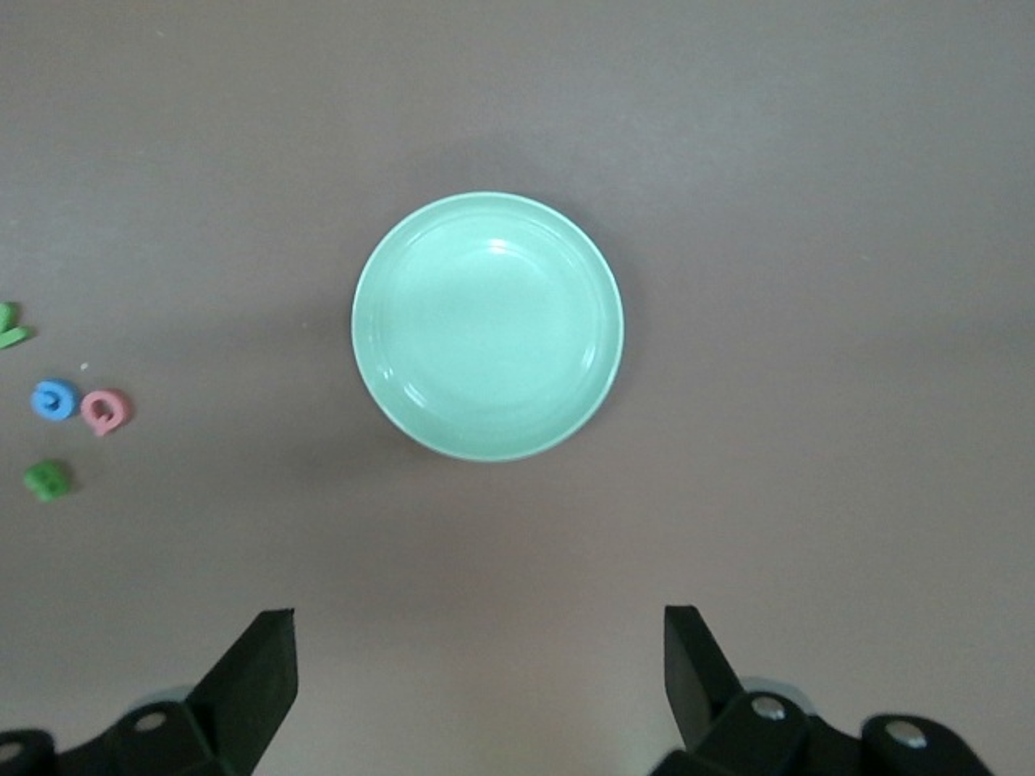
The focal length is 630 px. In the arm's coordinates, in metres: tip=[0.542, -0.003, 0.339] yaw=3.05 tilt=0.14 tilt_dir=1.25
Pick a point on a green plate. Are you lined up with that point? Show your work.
Green plate: at (487, 325)
Where the gripper would land: (516, 362)
Gap right in the image ~ -0.022 m
Gap up in the image ~ 0.029 m
Image right, in the arm's axes = (cos(yaw), sin(yaw)) = (cos(3.05), sin(3.05)) = (-0.996, 0.091)
Image up, in the arm's axes = (-sin(yaw), cos(yaw)) = (-0.091, -0.996)
Move = gap right * image right + gap up * image up = -0.022 * (-0.996, 0.091) + 0.029 * (-0.091, -0.996) = (0.019, -0.031) m
Goal = tip + move = (0.542, -0.003) + (0.019, -0.031) = (0.561, -0.034) m
Distance to move = sqrt(0.019**2 + (-0.031)**2) = 0.036 m
Lined up (within 0.02 m)? 0.036 >= 0.02, so no
